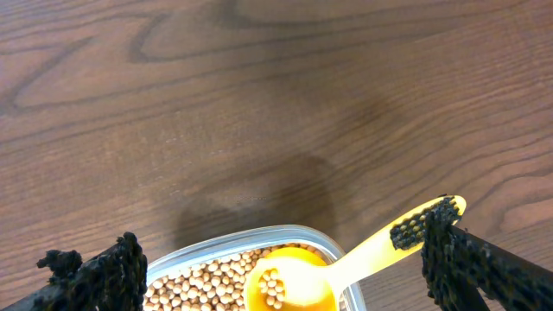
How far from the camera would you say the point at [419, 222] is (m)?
approximately 0.164 meters
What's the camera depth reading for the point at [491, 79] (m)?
approximately 0.264 meters
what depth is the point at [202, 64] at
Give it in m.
approximately 0.267 meters
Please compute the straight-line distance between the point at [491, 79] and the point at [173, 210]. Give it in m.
approximately 0.324 meters
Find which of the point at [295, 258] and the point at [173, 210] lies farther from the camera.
the point at [173, 210]
